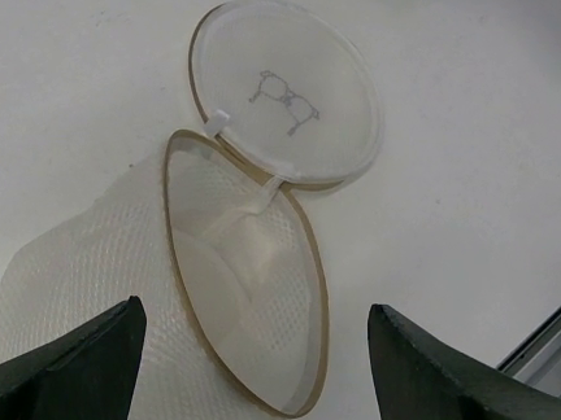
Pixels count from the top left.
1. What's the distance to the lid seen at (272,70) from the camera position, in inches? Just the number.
15.7
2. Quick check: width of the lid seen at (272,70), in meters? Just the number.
0.168
